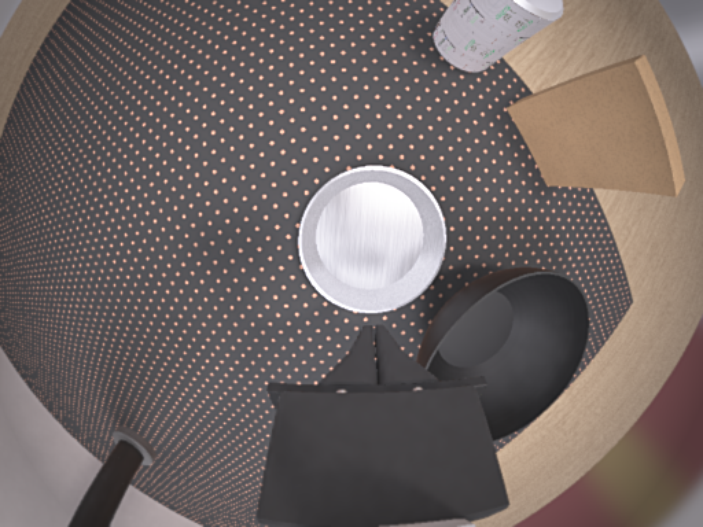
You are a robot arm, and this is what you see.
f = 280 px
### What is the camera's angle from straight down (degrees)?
15

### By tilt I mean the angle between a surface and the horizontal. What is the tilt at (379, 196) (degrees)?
0

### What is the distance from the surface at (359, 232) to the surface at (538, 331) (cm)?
22.6

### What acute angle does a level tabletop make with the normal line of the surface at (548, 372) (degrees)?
18

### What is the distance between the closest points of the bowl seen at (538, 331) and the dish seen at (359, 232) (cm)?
2.1

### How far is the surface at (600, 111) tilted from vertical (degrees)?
0

